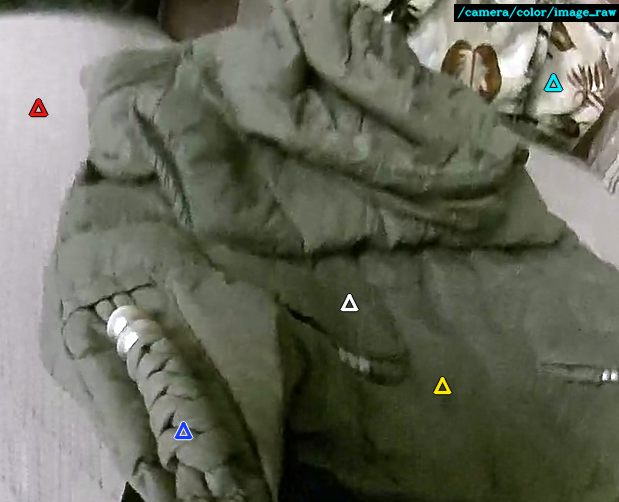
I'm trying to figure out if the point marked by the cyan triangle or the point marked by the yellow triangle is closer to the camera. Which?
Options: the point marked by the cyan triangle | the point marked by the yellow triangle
the point marked by the yellow triangle
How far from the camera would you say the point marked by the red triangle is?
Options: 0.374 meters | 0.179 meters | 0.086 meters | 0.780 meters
0.374 meters
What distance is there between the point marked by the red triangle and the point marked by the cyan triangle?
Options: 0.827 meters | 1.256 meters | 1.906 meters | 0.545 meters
0.827 meters
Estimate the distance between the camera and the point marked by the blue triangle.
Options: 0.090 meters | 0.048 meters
0.090 meters
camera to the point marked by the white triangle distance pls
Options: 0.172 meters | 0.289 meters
0.289 meters
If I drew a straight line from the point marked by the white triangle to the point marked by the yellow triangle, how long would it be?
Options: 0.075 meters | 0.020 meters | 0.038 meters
0.075 meters
